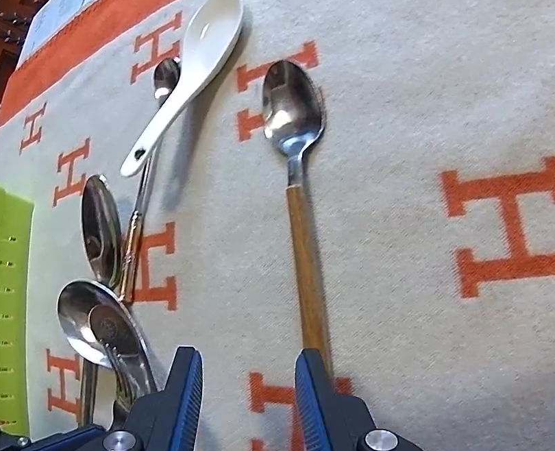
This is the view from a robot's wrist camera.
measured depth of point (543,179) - 124 mm.
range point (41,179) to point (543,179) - 341 mm.
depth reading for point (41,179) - 308 mm.
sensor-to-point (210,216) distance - 198 mm.
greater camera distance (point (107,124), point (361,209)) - Point (107,124).
